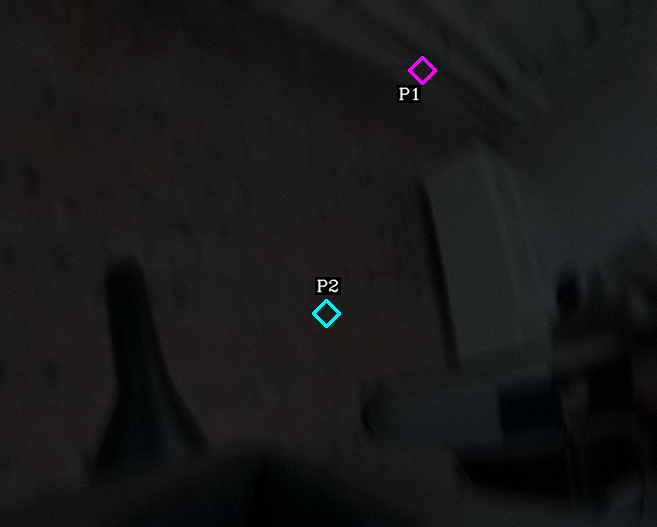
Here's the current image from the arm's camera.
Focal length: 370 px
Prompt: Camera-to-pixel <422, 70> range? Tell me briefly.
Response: The distance from the camera to pixel <422, 70> is 1.82 m.

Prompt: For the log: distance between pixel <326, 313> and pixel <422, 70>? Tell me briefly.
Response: The 3D distance between pixel <326, 313> and pixel <422, 70> comes to 1.44 m.

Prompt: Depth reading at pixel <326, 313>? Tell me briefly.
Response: The distance between the lens and pixel <326, 313> is 1.09 m.

